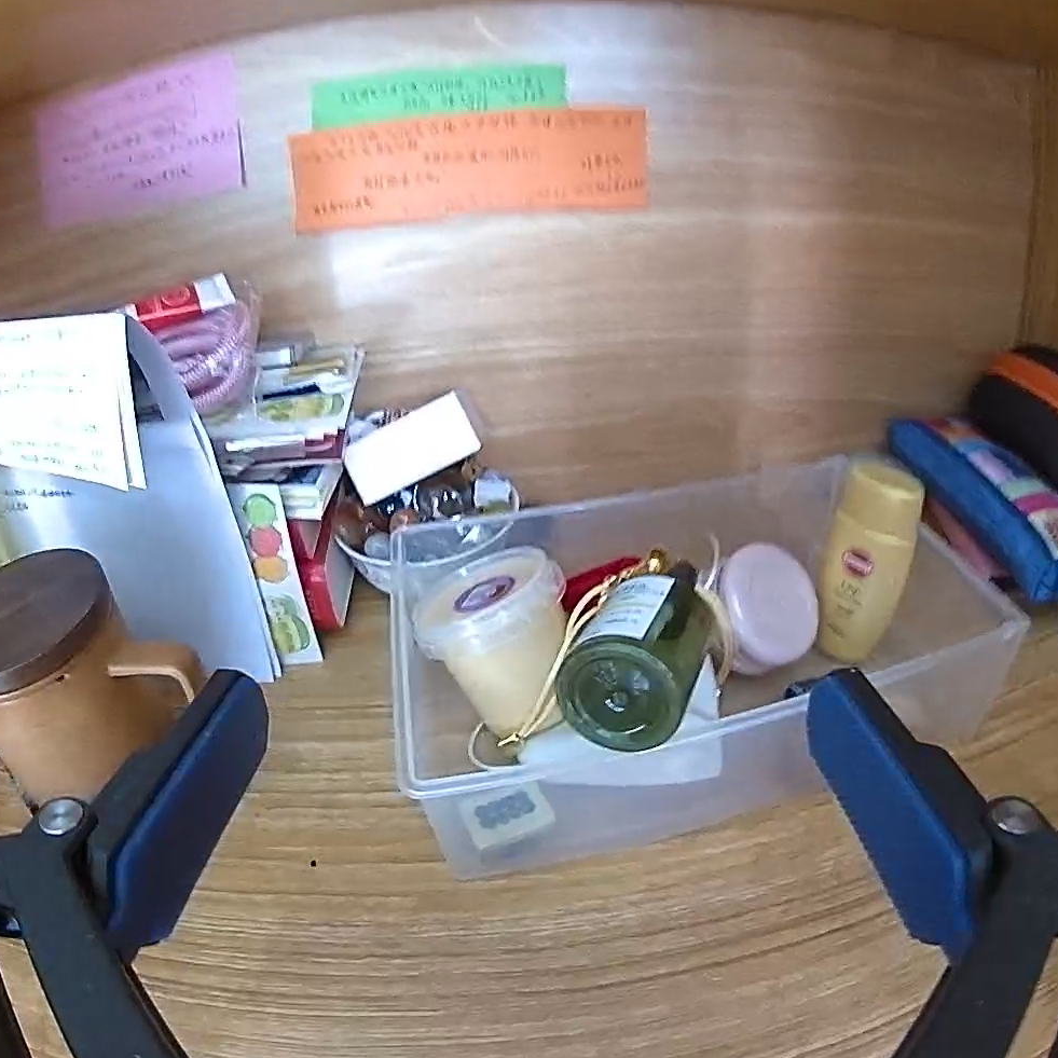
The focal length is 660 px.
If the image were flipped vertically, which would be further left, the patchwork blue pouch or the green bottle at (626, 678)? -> the green bottle
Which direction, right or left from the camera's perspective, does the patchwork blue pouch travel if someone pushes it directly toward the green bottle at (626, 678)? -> left
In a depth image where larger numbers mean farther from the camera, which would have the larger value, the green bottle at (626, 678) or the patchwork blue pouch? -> the patchwork blue pouch
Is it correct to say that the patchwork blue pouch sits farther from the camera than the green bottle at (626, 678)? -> yes
